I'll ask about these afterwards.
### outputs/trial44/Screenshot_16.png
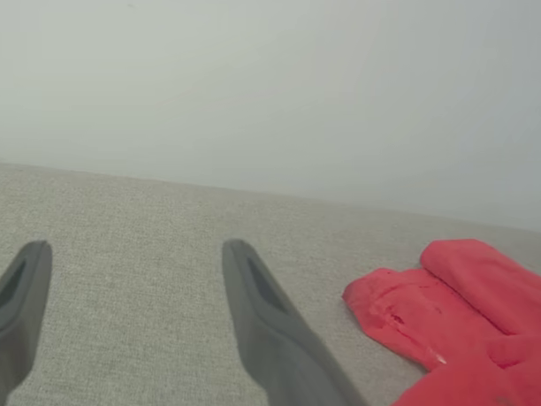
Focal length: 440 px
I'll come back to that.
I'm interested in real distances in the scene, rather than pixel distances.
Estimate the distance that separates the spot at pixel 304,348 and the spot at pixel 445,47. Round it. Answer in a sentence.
The distance of the spot at pixel 304,348 from the spot at pixel 445,47 is about 66 centimeters.

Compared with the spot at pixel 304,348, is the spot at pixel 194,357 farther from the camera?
Yes

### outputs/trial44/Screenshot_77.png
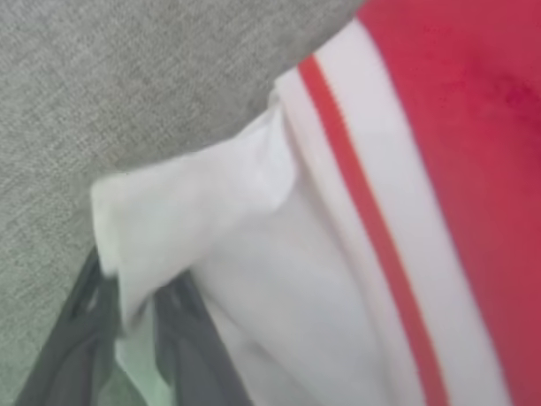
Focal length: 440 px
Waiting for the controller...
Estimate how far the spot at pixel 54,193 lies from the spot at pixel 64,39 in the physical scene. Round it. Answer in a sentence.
The distance of the spot at pixel 64,39 from the spot at pixel 54,193 is about 4 centimeters.

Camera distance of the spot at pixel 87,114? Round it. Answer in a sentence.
Measured from the camera, the spot at pixel 87,114 is 10 centimeters away.

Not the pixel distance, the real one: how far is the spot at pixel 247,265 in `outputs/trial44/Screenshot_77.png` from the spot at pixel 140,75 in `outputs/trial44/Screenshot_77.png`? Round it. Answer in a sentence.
The spot at pixel 247,265 in `outputs/trial44/Screenshot_77.png` and the spot at pixel 140,75 in `outputs/trial44/Screenshot_77.png` are 5 centimeters apart.

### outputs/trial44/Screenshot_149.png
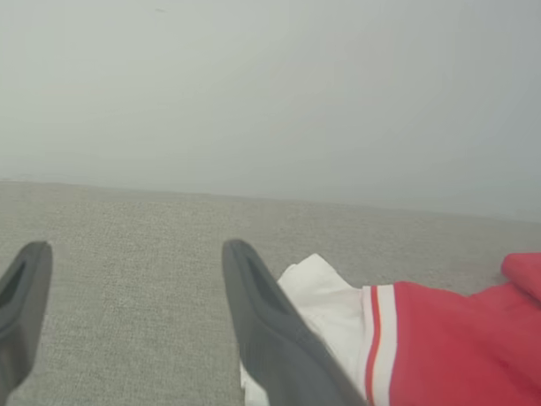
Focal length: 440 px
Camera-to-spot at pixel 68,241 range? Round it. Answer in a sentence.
In camera coordinates, the spot at pixel 68,241 has a depth of 34 centimeters.

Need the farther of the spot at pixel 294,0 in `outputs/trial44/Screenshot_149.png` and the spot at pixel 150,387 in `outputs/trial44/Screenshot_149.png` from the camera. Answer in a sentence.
Of the spot at pixel 294,0 in `outputs/trial44/Screenshot_149.png` and the spot at pixel 150,387 in `outputs/trial44/Screenshot_149.png`, the more distant from the viewpoint is the spot at pixel 294,0 in `outputs/trial44/Screenshot_149.png`.

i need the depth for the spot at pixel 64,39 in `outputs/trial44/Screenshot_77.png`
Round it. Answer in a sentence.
Measured from the camera, the spot at pixel 64,39 in `outputs/trial44/Screenshot_77.png` is 11 centimeters away.

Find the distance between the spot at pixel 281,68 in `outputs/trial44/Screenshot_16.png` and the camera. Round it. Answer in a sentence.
The depth at the spot at pixel 281,68 in `outputs/trial44/Screenshot_16.png` is 64 centimeters.

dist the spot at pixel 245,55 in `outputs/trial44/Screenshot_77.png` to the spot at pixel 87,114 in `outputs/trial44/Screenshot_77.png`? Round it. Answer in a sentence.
In the real scene, the spot at pixel 245,55 in `outputs/trial44/Screenshot_77.png` and the spot at pixel 87,114 in `outputs/trial44/Screenshot_77.png` are separated by 4 centimeters, point to point.

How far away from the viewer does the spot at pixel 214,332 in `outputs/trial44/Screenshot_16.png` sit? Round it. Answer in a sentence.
The camera is separated from the spot at pixel 214,332 in `outputs/trial44/Screenshot_16.png` by 27 centimeters.

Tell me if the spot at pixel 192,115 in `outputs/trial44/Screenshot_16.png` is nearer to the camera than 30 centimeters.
No

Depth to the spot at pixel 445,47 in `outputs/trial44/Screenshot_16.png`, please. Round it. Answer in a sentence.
Relative to the camera, the spot at pixel 445,47 in `outputs/trial44/Screenshot_16.png` sits at a depth of 65 centimeters.

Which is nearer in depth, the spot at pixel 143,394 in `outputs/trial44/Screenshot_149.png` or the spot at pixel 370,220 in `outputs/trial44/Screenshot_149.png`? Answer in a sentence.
Of the spot at pixel 143,394 in `outputs/trial44/Screenshot_149.png` and the spot at pixel 370,220 in `outputs/trial44/Screenshot_149.png`, nearest the camera position is the spot at pixel 143,394 in `outputs/trial44/Screenshot_149.png`.

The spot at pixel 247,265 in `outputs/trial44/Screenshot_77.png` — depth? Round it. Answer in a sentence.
The camera is separated from the spot at pixel 247,265 in `outputs/trial44/Screenshot_77.png` by 10 centimeters.

